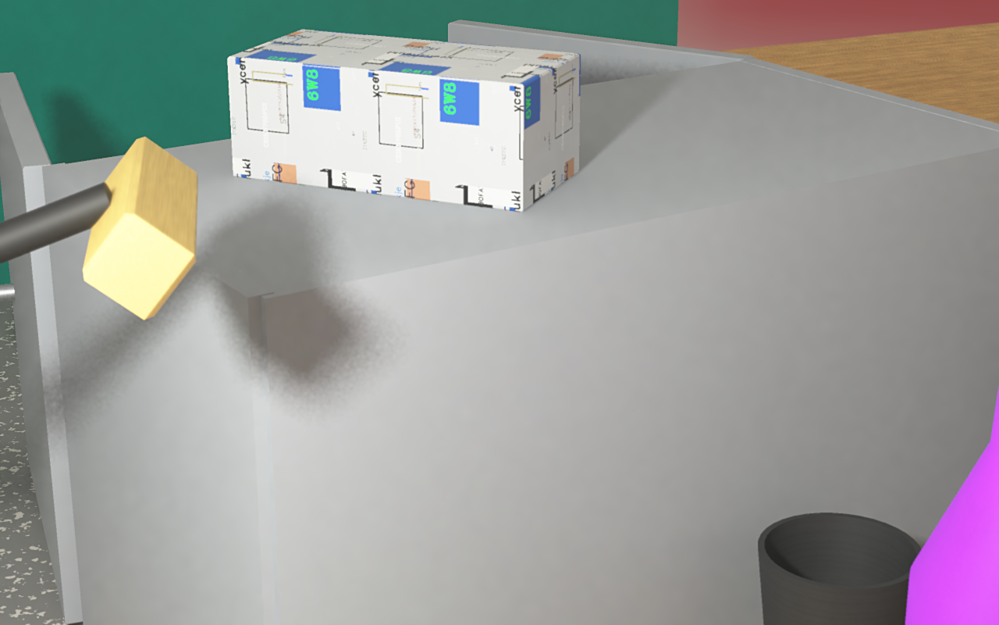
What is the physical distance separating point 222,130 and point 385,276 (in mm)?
799

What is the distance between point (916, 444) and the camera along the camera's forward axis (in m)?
0.918

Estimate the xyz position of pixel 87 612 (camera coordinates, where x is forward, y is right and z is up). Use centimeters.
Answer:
(92.7, -21.4, -15.5)

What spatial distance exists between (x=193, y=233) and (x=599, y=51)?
623 millimetres

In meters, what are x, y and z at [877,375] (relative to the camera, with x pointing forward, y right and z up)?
(0.886, 0.187, -0.031)

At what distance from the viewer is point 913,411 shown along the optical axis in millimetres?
909

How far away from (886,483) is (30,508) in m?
0.506

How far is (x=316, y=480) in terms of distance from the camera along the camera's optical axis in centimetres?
71.6

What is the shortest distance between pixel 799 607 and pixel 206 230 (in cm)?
30.9

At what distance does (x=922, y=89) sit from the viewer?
5.558 metres

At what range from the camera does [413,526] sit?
750 mm

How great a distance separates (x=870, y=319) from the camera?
0.871 metres

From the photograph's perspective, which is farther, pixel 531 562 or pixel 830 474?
pixel 830 474

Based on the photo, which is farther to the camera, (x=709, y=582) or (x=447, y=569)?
(x=709, y=582)

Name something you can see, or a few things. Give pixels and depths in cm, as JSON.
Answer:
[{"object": "box", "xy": [407, 117], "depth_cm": 79.0}]

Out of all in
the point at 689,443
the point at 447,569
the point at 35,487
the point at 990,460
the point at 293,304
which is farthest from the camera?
the point at 35,487

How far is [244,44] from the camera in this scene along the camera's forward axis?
4.779 ft

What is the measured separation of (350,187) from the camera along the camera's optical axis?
0.813 meters
